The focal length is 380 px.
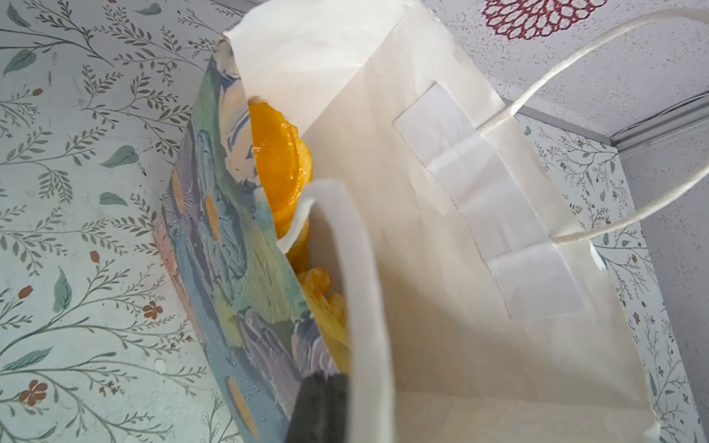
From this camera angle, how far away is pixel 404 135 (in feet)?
0.744

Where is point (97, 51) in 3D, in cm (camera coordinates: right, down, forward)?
(-25.7, -15.9, 35.0)

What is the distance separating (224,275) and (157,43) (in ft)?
1.066

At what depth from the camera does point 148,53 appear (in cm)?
37.5

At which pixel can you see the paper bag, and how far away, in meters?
[492, 313], 0.235 meters

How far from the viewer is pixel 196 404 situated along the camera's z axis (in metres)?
0.327

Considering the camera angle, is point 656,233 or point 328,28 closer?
point 328,28

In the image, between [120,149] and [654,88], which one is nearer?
[120,149]

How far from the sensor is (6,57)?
31.0 centimetres

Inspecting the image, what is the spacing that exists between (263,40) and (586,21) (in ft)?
1.938

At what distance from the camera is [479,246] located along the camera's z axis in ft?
0.751

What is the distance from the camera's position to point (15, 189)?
0.966 ft

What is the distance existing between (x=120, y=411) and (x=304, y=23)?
0.990 feet

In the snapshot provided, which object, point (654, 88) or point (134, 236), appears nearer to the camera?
point (134, 236)

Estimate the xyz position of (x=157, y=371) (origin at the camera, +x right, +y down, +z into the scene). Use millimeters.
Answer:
(-162, 113, 317)

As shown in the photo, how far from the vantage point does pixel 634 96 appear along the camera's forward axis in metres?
0.739

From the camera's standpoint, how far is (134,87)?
0.360 meters

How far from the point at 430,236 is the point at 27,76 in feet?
1.226
